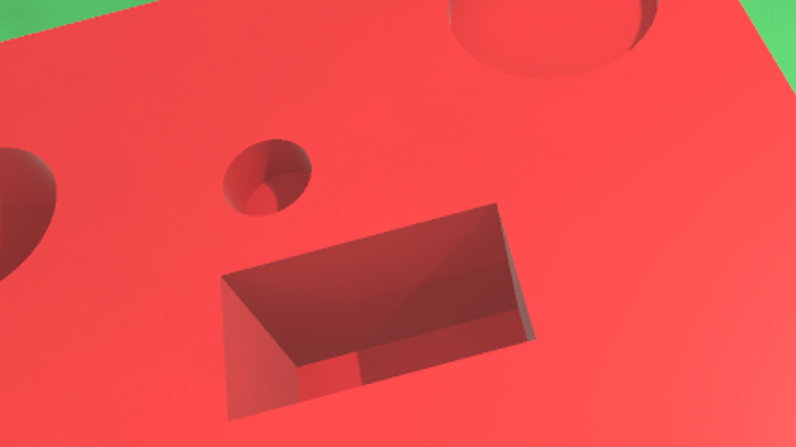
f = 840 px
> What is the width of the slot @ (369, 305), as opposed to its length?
3.0 centimeters
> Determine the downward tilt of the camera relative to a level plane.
58 degrees
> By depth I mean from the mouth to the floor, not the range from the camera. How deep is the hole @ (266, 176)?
1.3 centimeters
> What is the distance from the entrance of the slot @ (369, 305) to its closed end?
5.1 centimeters
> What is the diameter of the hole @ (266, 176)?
2.0 centimeters
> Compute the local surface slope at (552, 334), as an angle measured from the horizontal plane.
0 degrees
